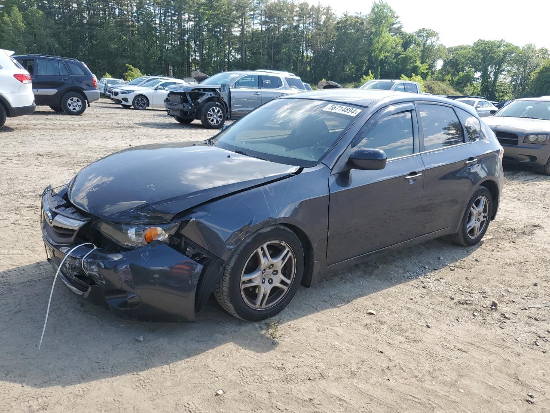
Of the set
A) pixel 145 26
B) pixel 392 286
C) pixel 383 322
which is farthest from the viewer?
pixel 145 26

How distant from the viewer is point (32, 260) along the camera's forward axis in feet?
12.8

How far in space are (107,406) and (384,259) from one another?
3141mm

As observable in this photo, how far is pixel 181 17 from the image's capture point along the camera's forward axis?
75.7 m

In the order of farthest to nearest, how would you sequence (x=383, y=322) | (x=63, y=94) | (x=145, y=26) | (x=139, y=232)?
(x=145, y=26), (x=63, y=94), (x=383, y=322), (x=139, y=232)

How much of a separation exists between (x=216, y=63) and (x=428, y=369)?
76705 mm

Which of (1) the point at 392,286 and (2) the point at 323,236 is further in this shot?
(1) the point at 392,286

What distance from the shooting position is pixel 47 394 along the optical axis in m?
2.32

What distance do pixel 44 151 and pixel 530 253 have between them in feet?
28.3

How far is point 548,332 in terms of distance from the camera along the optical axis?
3393mm

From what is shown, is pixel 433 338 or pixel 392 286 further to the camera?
pixel 392 286

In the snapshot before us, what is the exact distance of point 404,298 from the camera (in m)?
3.78

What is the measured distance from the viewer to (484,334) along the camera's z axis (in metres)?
3.30

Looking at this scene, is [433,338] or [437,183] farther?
[437,183]

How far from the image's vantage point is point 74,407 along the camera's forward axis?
7.38 feet

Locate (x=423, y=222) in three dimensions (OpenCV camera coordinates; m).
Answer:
(1.46, 0.15, 4.22)

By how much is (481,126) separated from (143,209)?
13.4 ft

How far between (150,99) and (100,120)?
23.8ft

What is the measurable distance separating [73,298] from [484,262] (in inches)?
162

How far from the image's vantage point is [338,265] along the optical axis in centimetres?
359

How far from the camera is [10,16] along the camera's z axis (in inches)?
2601

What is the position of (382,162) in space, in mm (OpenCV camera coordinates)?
(847, -348, 3387)

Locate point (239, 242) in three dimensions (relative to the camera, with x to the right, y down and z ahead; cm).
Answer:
(-23, 24, 288)
